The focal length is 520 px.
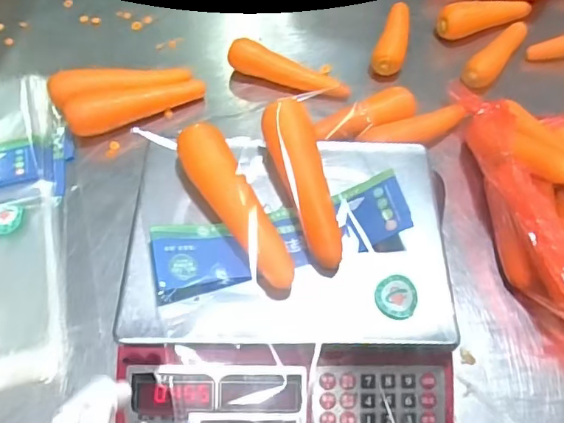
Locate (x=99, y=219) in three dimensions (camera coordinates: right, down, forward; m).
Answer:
(-0.216, 0.010, 0.618)

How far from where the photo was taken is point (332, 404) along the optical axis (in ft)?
1.520

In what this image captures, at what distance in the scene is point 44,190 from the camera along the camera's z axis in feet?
2.092

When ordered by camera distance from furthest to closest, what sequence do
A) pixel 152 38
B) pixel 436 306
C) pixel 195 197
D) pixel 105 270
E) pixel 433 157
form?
pixel 152 38
pixel 433 157
pixel 105 270
pixel 195 197
pixel 436 306

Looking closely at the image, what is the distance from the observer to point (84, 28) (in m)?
0.807

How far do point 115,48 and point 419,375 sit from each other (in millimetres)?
625

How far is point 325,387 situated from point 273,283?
10.6 cm

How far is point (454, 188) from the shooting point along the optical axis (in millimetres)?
667

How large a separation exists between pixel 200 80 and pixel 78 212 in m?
0.251

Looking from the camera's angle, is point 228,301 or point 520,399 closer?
point 228,301

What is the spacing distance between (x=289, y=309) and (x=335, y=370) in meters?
0.068

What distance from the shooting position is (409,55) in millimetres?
789

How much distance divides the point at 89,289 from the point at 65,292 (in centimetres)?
2.7

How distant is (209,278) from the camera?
467 millimetres

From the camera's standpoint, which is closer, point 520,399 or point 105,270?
point 520,399

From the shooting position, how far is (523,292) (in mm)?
578

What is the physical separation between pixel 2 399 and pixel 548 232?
574mm

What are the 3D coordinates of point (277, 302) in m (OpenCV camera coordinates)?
(-0.004, 0.082, 0.467)

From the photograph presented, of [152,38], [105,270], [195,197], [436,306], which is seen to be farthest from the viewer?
[152,38]

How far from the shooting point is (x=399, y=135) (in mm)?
644

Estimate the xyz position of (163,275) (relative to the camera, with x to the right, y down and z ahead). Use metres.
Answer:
(-0.103, 0.056, 0.450)

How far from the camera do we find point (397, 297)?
0.458 meters
